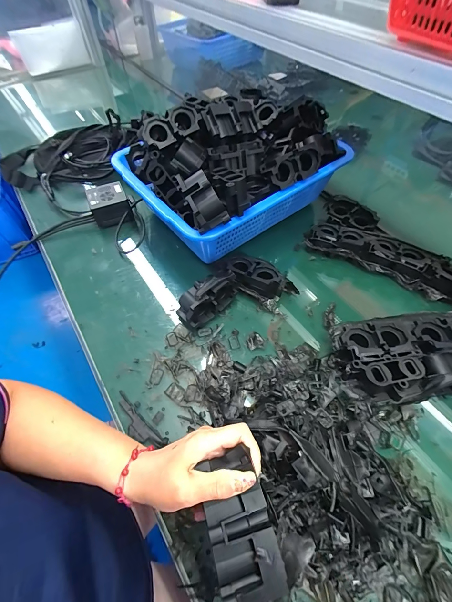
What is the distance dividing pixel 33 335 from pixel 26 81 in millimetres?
1132

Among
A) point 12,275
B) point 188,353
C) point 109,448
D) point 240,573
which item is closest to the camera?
point 240,573

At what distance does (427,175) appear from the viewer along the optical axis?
0.746 m

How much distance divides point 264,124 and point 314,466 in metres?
0.559

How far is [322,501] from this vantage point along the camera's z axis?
30.5cm

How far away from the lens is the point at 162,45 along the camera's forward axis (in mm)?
1224

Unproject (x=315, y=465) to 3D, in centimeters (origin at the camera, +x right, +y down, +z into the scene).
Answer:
(9.9, 18.1, 30.2)

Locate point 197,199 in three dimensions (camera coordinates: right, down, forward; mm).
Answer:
(-41, -144, 392)

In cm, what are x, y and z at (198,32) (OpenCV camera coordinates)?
(-10.6, -102.4, 104.9)

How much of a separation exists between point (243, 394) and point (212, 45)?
1282mm

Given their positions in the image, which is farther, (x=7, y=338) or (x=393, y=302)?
(x=7, y=338)

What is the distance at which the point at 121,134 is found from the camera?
0.734 metres

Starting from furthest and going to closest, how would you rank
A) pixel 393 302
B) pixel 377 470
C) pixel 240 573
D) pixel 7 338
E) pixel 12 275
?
pixel 12 275
pixel 7 338
pixel 393 302
pixel 377 470
pixel 240 573

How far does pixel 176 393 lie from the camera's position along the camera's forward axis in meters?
0.392

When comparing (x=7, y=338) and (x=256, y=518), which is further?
(x=7, y=338)

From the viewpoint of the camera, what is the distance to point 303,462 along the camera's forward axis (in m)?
0.304

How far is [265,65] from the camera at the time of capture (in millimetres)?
1197

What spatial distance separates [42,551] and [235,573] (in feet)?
0.529

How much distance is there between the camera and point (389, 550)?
295 mm

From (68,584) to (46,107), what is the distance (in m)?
1.730

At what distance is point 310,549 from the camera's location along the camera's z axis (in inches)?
11.35

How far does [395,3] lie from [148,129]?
343 millimetres

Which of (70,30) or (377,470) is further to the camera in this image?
(70,30)
